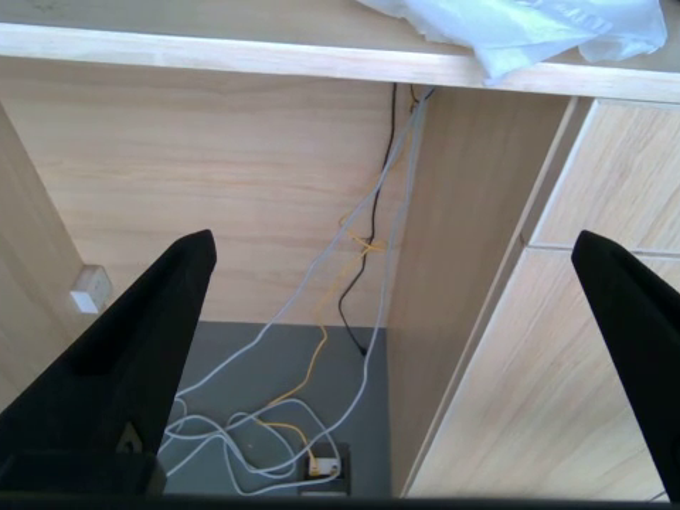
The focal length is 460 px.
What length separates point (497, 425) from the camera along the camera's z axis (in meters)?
0.607

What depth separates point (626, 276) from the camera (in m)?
0.104

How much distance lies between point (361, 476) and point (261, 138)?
0.749 m

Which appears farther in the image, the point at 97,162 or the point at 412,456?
the point at 97,162

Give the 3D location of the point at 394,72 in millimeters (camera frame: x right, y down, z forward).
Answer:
(32, -101, 265)

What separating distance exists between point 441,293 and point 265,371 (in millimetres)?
681

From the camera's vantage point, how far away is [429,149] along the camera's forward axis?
30.44 inches

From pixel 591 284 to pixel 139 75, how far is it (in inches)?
34.36

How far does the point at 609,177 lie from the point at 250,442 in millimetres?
994

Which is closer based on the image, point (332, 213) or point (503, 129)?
point (503, 129)

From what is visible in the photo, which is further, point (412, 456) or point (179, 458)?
point (179, 458)

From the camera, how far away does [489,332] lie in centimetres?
45.5

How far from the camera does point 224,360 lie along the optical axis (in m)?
1.224

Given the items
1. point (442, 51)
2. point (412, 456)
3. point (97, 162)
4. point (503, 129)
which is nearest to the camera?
point (442, 51)

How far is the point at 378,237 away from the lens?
1.048m

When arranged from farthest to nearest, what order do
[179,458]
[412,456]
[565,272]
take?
[179,458], [412,456], [565,272]

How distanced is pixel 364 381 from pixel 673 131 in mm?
980

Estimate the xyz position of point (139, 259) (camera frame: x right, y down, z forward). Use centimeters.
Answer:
(-46.5, 1.3, 115.1)

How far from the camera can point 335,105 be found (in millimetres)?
843

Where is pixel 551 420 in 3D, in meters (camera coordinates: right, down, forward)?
(0.272, 0.211, 0.588)

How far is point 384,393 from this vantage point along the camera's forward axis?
1.155 m

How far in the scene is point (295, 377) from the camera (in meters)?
1.188

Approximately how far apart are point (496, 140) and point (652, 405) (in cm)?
39.5
